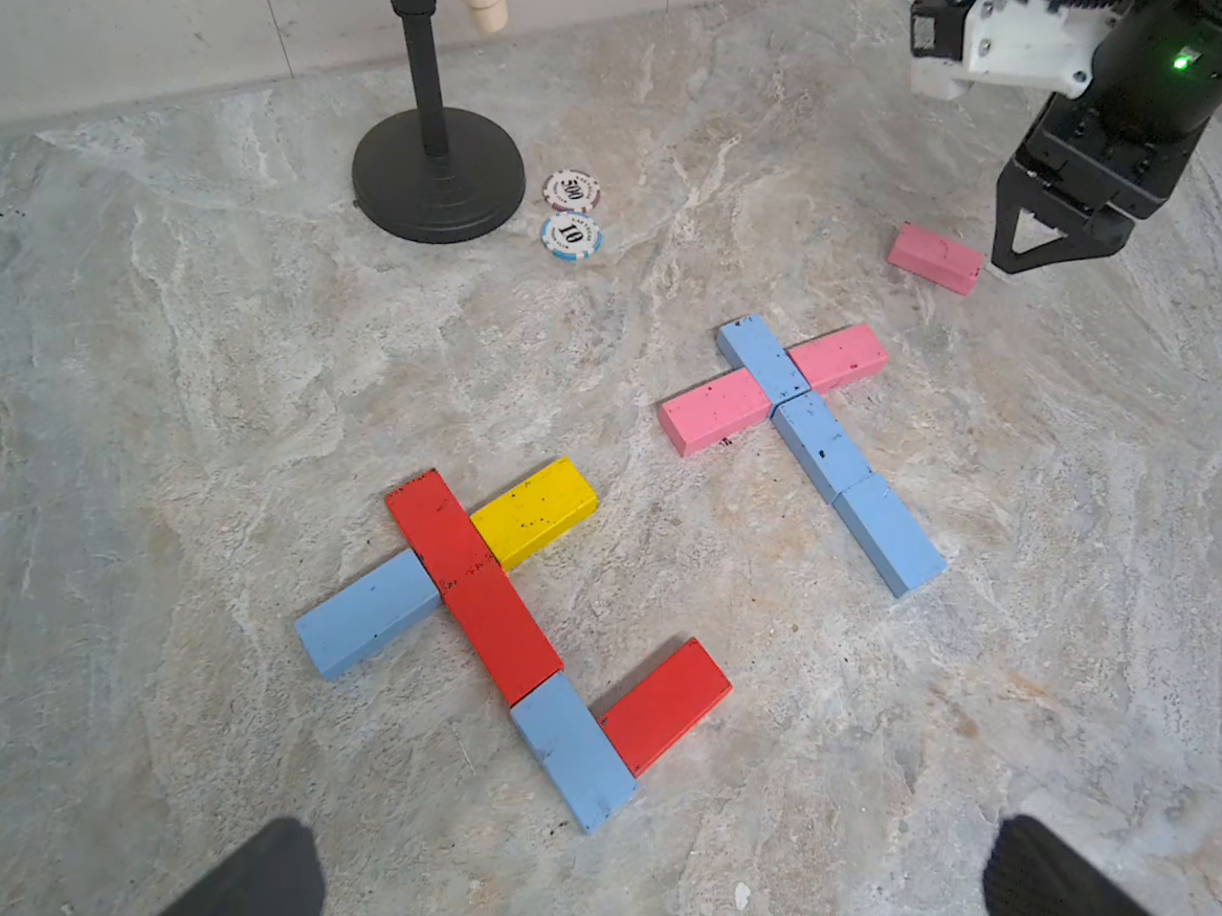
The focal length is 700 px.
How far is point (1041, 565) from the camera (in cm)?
40.3
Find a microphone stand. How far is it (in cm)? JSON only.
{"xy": [437, 169], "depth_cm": 47.0}
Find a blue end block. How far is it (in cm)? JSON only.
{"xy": [570, 744], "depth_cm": 31.2}
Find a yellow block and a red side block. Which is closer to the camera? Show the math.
Yellow block: at (549, 500), depth ≈ 36.8 cm
Red side block: at (674, 696), depth ≈ 32.8 cm
Depths: 32.8 < 36.8
Answer: red side block
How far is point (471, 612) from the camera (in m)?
0.335
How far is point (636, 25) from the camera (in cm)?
60.6
